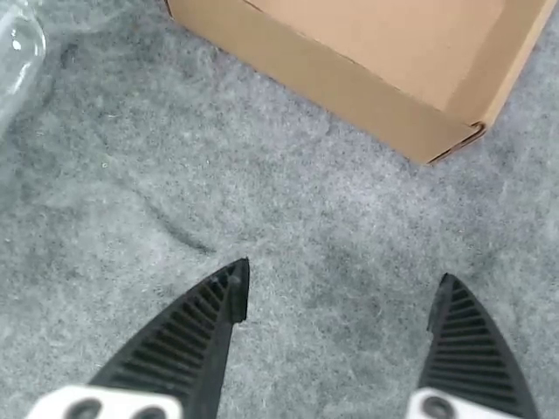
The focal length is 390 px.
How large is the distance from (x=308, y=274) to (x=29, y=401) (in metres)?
0.139

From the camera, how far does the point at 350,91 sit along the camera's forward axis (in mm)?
171

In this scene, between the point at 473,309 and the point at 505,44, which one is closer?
the point at 473,309

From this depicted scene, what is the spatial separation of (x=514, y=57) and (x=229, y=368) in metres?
0.178

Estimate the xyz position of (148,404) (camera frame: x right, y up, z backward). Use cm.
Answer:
(-2.6, -3.6, -7.2)

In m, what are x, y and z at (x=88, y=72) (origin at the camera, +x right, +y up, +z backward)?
(-0.101, 0.069, -0.200)

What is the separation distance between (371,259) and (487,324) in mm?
95

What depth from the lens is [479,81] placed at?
0.182 m

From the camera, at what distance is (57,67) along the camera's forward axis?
0.199 m

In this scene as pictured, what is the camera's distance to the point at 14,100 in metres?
0.195

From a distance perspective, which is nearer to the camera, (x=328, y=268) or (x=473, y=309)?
(x=473, y=309)

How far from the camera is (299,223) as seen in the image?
19.5 cm

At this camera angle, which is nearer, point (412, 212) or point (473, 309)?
point (473, 309)

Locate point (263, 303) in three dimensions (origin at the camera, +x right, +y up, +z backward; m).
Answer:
(-0.012, -0.045, -0.189)

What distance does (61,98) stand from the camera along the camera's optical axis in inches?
7.77

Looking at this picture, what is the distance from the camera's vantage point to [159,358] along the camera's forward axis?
9.0 cm

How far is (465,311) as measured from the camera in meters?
0.106

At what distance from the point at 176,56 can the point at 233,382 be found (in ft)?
0.538

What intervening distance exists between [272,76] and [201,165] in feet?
0.190

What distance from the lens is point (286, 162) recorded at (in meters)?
0.199

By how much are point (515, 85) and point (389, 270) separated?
122 mm
